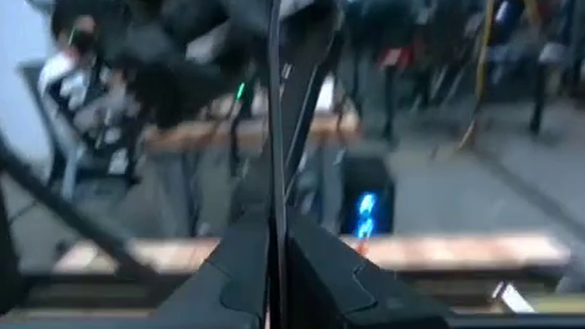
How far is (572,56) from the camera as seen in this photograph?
442.1cm

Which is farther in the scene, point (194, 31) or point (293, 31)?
point (293, 31)

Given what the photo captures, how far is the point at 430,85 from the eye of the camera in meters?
4.322

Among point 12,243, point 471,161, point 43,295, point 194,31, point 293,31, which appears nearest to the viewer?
point 194,31

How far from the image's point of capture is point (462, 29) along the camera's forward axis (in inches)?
165.25

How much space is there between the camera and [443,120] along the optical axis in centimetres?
443.7

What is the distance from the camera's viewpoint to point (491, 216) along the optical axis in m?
2.787

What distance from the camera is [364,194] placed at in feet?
6.733

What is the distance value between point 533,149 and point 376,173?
8.519 feet

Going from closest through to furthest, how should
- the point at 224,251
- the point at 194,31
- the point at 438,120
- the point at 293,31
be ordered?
the point at 224,251, the point at 194,31, the point at 293,31, the point at 438,120

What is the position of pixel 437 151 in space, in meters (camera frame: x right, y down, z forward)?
(1.302, -0.118, 4.127)

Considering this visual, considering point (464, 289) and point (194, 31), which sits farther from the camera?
point (464, 289)

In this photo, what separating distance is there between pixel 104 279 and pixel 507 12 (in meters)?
4.568

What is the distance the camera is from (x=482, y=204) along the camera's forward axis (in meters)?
2.972

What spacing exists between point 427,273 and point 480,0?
165.37 inches

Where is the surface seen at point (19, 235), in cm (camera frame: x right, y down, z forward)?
(-35.9, 9.4, 52.8)

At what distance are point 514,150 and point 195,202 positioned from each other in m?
3.301

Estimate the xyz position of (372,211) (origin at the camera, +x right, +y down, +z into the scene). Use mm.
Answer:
(358, 215, 2050)

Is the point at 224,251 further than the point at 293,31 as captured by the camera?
No

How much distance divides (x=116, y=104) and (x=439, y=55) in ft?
14.374

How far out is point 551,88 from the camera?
4.485 m

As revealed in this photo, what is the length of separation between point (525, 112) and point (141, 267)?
4.729 m

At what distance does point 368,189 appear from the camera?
204.8 cm
